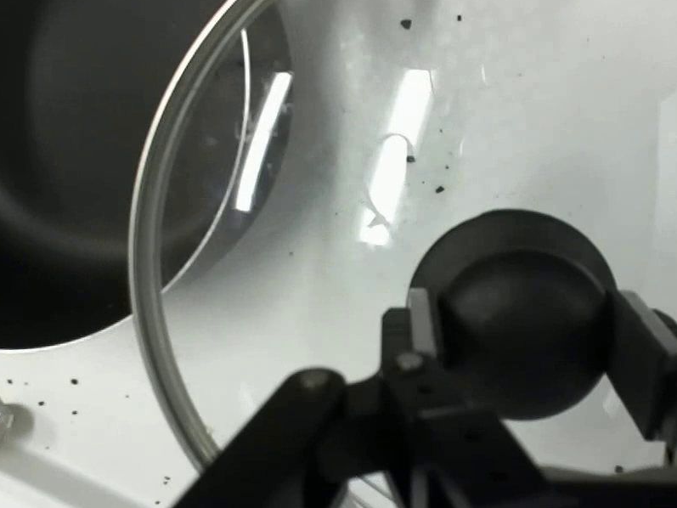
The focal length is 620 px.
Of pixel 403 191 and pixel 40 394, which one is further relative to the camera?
pixel 40 394

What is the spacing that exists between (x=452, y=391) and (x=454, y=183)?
24.5 cm

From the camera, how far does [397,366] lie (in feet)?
0.41

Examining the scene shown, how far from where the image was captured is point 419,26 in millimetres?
334

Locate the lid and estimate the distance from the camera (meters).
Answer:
[556, 132], 0.328 meters

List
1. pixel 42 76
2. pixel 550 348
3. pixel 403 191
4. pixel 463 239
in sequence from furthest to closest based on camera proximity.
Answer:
pixel 42 76, pixel 403 191, pixel 463 239, pixel 550 348

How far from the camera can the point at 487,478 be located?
0.283ft

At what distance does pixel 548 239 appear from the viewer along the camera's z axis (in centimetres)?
16.0

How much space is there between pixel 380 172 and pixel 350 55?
0.07 m

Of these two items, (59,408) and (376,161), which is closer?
(376,161)

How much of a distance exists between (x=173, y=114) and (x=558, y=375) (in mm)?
143

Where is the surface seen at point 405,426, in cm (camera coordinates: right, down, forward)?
(1.2, 3.0, 10.8)

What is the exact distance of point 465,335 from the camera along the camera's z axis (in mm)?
152

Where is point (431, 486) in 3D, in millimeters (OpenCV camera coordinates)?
(15, 38, 99)

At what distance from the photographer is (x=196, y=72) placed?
20.6 cm

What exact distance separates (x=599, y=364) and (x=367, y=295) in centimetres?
22.3

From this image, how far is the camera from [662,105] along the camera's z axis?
313 millimetres

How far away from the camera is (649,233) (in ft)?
1.07
